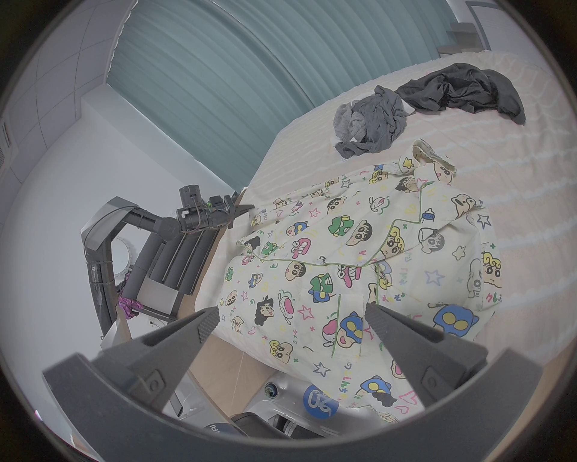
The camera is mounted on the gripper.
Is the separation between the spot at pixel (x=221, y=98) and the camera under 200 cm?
yes

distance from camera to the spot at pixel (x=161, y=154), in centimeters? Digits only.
154.3

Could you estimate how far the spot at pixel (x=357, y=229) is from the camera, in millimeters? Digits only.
258

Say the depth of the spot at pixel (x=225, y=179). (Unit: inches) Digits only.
87.6

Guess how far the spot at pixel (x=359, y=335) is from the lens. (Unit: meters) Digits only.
0.171

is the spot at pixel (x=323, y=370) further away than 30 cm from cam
no

